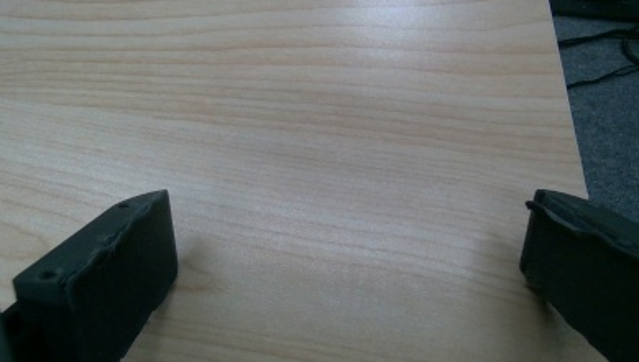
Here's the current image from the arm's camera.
Could you estimate how far the surface at (593, 305) is from the camera? -> The z-distance from the camera to the surface at (593, 305) is 66 millimetres.
Need depth of the surface at (421, 45) from the camera. -> Along the camera's viewing axis, the surface at (421, 45) is 134 millimetres out.
How far from the surface at (2, 209) is the surface at (593, 305)? -> The estimated distance from the surface at (2, 209) to the surface at (593, 305) is 149 millimetres.
From the camera's point of view, how much farther is the surface at (636, 5) than the surface at (552, 180)? -> Relative to the surface at (552, 180), the surface at (636, 5) is further back by 1018 millimetres.
